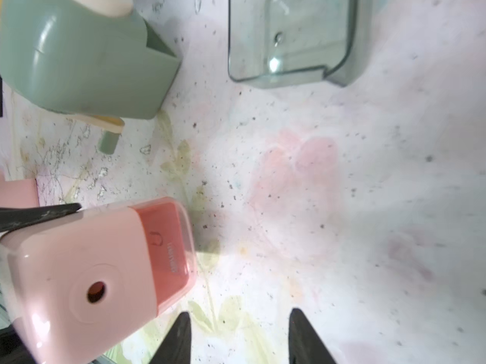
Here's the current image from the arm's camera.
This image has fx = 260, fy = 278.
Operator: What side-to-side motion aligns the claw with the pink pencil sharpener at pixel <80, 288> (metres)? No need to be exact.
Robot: Should be 0.06 m to the left.
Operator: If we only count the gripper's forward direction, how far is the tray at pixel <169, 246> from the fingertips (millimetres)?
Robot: 48 mm more.
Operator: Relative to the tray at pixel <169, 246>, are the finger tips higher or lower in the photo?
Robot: In the photo, the finger tips appear lower than the tray at pixel <169, 246>.
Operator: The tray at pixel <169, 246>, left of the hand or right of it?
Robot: I'm going with left.
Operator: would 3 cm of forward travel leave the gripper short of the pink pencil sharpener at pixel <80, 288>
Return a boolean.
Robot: false
